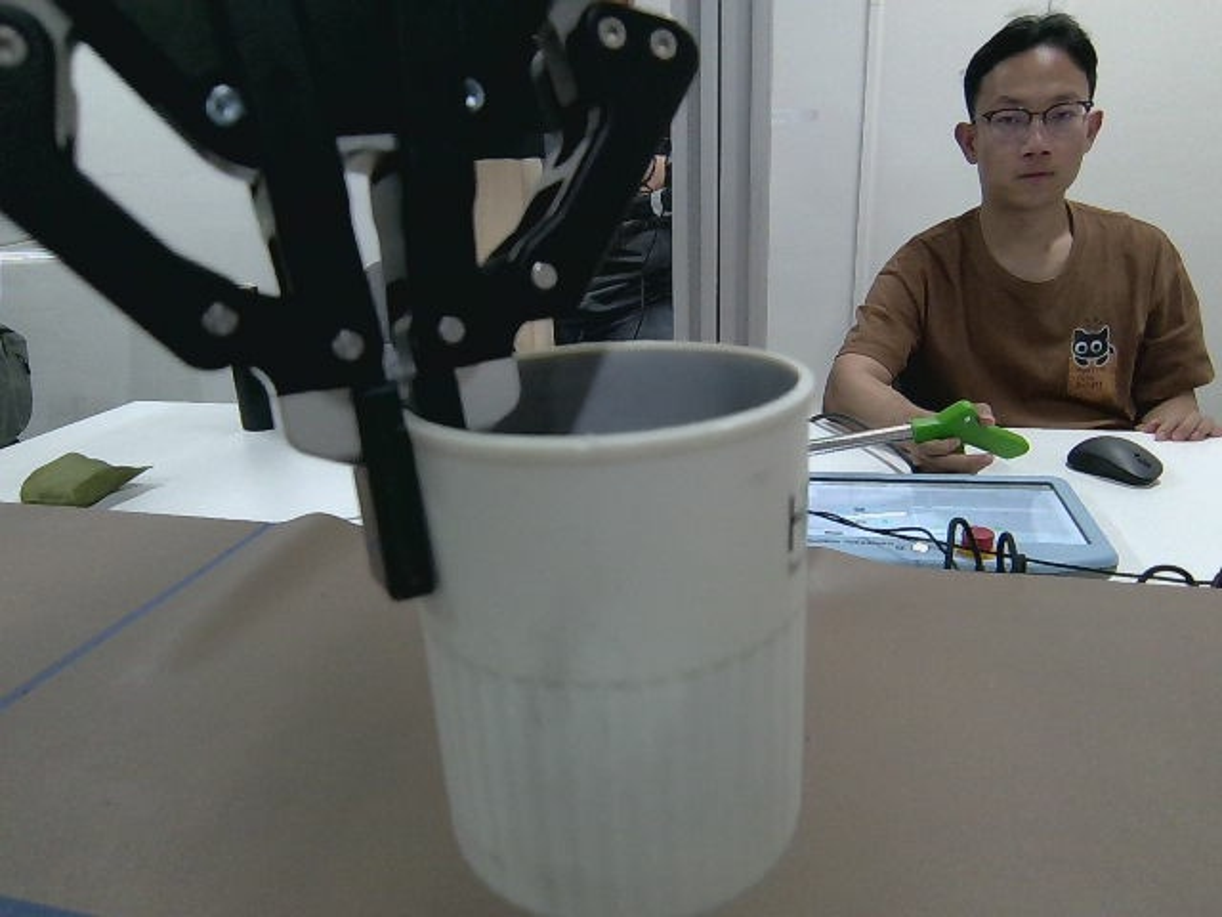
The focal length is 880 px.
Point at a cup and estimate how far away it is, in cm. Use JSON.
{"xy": [617, 606], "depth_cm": 15.7}
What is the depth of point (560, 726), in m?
0.17
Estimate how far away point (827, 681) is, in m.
0.52
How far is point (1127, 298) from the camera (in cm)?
136.4
